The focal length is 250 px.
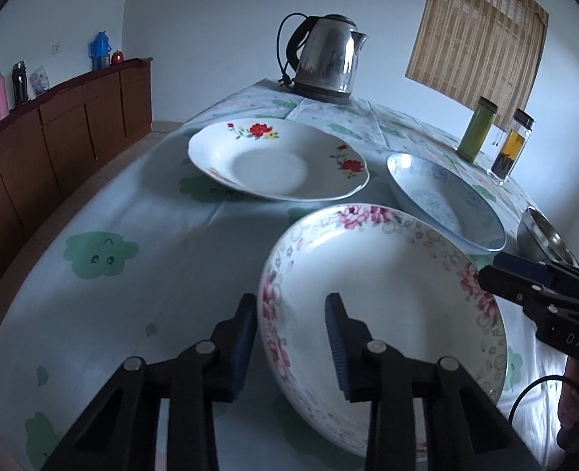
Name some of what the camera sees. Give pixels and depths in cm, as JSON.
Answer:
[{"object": "pink-flowered plate", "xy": [382, 306], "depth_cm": 15.0}, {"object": "bench", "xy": [137, 284], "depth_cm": 13.1}]

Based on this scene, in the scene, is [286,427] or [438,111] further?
[438,111]

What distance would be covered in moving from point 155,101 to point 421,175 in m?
2.420

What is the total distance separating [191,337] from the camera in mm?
117

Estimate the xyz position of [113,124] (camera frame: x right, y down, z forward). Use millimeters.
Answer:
(-1416, -897, 1462)

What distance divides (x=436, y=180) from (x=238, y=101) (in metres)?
0.377

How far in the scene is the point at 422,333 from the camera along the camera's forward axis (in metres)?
0.138

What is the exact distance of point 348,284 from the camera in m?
0.157

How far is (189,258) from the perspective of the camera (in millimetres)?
154

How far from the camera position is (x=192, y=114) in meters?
1.895

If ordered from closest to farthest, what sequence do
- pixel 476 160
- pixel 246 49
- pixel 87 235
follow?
1. pixel 87 235
2. pixel 476 160
3. pixel 246 49

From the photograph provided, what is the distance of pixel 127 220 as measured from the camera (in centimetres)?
16.5

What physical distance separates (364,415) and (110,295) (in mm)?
159

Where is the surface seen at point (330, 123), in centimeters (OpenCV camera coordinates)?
(7.4, -20.3, 40.9)

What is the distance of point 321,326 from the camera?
13.3cm

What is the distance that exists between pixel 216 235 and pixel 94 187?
177.3cm

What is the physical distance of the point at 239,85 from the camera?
1676mm

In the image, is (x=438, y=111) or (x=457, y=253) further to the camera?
(x=438, y=111)
